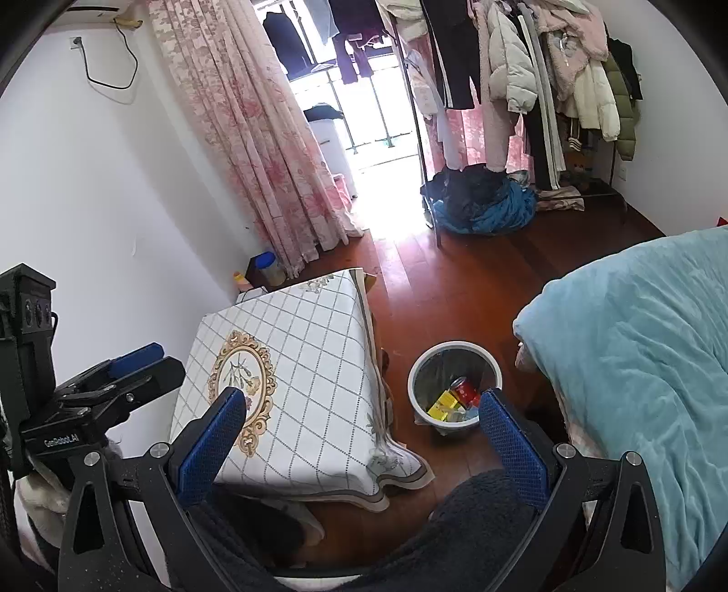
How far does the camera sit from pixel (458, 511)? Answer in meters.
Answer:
0.29
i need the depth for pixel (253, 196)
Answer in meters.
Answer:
1.29
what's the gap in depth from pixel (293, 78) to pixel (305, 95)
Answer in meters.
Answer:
0.49
